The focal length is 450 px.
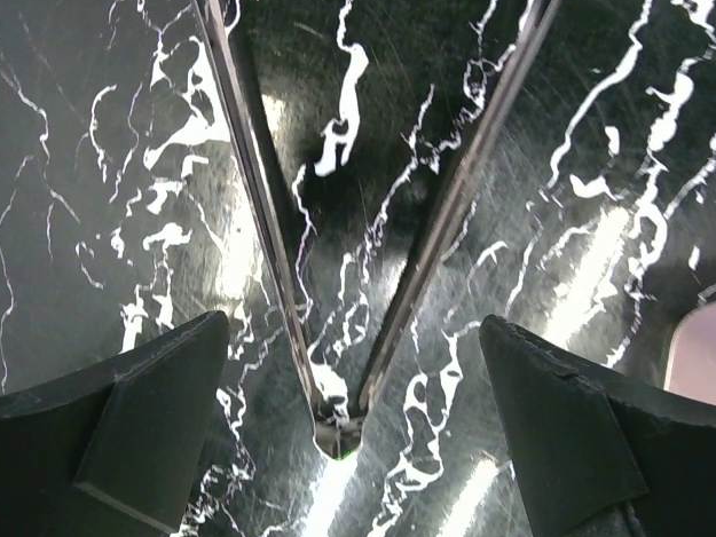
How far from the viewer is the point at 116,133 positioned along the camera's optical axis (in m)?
0.187

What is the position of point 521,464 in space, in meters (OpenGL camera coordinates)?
(0.043, -0.051, -0.115)

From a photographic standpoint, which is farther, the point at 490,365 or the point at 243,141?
the point at 243,141

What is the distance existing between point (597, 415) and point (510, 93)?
5.44 inches

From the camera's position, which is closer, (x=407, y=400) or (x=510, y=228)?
(x=510, y=228)

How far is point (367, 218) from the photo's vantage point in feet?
0.646

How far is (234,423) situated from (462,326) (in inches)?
5.15

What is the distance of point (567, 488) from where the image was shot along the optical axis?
0.297 feet

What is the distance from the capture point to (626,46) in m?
0.170

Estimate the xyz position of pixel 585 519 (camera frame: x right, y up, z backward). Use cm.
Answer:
(4.3, -4.8, -8.3)

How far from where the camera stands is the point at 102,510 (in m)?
0.079

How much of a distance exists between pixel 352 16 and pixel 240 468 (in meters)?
0.233

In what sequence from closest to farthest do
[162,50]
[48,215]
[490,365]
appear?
[490,365]
[162,50]
[48,215]

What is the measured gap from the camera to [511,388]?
12.3 centimetres

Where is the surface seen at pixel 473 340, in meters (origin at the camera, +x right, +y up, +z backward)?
(0.056, -0.035, -0.217)

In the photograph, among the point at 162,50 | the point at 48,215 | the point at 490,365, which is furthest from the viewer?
the point at 48,215

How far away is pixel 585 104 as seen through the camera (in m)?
0.178

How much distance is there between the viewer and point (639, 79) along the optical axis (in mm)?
174

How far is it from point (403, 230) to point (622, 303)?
0.361ft

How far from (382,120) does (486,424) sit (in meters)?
0.162

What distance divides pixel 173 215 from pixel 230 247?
2.9cm

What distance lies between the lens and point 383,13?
0.168 metres

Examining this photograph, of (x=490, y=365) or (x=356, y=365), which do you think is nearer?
(x=490, y=365)
